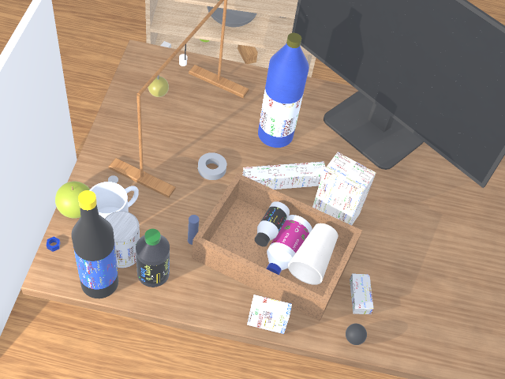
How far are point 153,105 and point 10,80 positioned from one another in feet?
1.12

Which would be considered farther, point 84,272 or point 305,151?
point 305,151

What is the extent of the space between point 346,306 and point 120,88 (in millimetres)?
784

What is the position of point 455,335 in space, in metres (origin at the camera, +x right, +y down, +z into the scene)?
(0.420, 0.303, 1.460)

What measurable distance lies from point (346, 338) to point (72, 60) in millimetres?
1685

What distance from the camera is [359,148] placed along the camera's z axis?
1722 mm

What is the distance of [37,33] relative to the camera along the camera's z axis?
1786 millimetres

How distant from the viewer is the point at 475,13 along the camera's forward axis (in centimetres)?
136.2

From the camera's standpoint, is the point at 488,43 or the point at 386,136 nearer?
the point at 488,43

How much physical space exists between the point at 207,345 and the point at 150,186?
2.115ft

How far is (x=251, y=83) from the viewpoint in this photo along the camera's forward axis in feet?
6.00

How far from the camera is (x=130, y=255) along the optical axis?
144.1 centimetres

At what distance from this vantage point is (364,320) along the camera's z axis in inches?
57.50

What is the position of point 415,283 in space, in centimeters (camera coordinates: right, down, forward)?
(35.2, 20.2, 152.5)

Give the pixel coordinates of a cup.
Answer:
[314,255]

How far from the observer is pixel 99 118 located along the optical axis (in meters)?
1.71

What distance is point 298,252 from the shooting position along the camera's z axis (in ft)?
4.73
